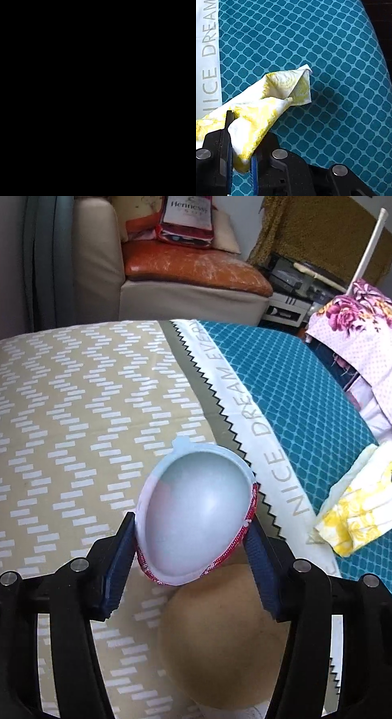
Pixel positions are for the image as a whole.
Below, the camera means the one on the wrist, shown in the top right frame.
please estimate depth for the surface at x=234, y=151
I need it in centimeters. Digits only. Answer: 8.9
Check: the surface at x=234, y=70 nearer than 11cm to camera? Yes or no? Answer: no
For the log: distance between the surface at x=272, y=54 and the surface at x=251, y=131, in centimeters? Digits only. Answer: 13.0
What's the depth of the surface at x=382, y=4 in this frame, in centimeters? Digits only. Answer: 79.7
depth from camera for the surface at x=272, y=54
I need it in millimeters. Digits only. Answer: 209
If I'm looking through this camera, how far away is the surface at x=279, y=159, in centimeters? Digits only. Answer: 7.9
